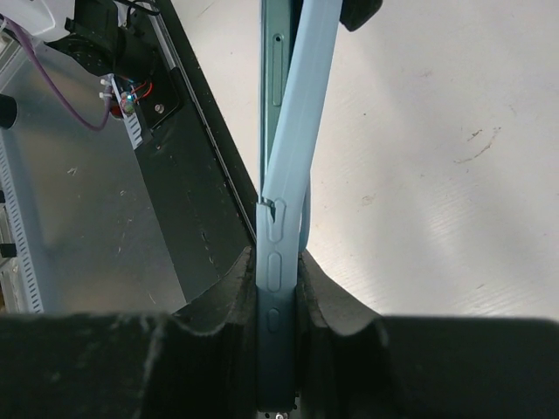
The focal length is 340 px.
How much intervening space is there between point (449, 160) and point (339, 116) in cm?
12.4

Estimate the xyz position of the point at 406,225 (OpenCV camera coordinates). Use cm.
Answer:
(12.5, 1.4, 33.7)

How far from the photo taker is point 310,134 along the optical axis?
100 millimetres

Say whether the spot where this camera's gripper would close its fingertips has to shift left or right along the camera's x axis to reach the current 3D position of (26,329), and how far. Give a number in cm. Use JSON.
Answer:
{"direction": "left", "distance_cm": 2.3}

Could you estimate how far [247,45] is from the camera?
0.439 meters

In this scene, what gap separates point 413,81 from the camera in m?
0.342

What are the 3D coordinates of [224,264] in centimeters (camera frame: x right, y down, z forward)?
(-7.1, 6.7, 43.5)

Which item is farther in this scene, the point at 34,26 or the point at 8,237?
the point at 8,237

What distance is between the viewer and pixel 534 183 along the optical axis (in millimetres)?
291

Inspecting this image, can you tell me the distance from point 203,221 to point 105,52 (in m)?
0.249

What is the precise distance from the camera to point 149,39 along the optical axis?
1.698ft

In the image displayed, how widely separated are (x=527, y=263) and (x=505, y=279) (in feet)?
0.073

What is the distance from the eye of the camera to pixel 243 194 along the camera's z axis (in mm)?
435

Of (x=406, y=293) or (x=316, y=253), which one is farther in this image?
(x=316, y=253)

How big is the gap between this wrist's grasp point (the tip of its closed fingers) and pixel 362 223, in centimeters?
22.6

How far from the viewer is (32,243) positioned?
2.111ft

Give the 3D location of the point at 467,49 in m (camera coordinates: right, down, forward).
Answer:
(0.179, -0.156, 0.322)

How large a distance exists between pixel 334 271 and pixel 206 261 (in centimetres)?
17.4

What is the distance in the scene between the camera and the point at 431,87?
33.4cm

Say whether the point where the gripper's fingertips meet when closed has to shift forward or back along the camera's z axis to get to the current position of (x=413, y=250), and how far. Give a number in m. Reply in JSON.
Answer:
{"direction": "forward", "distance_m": 0.183}

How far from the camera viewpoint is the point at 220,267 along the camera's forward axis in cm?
43.7

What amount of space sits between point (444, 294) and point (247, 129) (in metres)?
0.291

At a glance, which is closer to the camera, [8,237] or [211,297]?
[211,297]

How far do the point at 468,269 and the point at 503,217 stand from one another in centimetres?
5.5

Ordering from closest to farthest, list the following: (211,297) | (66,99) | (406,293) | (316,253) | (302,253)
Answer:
1. (211,297)
2. (302,253)
3. (406,293)
4. (316,253)
5. (66,99)

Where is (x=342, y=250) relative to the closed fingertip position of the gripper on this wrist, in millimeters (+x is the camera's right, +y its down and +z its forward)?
(68, 23, 217)

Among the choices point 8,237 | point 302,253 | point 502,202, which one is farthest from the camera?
point 8,237
